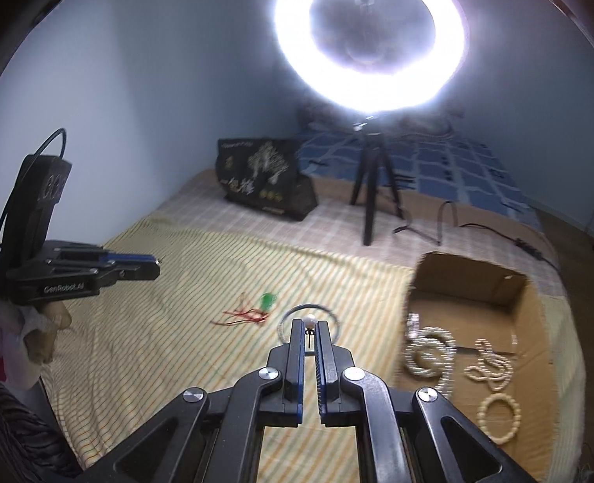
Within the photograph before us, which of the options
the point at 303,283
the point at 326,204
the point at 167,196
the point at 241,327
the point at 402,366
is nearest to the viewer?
the point at 402,366

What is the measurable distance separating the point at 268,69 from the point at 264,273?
0.921 metres

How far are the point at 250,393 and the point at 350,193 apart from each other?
0.497 metres

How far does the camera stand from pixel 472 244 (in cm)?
34.6

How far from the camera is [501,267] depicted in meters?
0.214

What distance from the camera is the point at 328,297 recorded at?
0.298 m

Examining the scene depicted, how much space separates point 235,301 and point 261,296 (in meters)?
0.037

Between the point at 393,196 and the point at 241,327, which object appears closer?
the point at 241,327

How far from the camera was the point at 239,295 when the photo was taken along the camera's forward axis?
318 mm

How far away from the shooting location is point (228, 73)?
0.664 metres

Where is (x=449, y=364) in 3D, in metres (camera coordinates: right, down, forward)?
(0.153, 0.120, 0.181)

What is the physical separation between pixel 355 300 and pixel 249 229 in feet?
0.793

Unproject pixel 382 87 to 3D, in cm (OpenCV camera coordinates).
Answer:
(11.6, -21.8, 27.2)

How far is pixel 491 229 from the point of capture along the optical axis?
14.69 inches

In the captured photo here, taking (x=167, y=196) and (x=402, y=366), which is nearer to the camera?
(x=402, y=366)

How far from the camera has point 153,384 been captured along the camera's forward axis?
0.709 ft

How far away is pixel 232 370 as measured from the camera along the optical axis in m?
0.230
